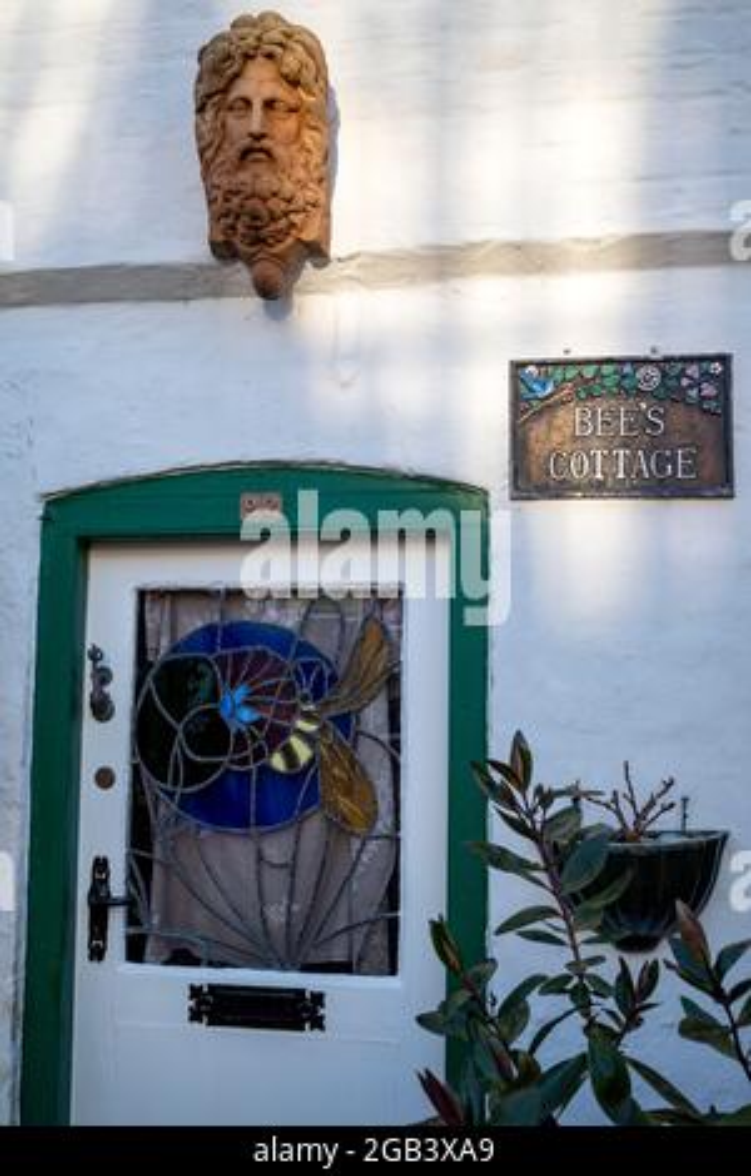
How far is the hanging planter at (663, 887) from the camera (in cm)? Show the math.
Opposite edges: (587, 890), (713, 890)
Actual size ≈ 31.1 cm
Size in pixels = 713 - 587 = 126 px
Focal length ≈ 1310 px
Depth = focal length × actual size / size in pixels = 1310 × 31.1 / 126 = 323.3 cm
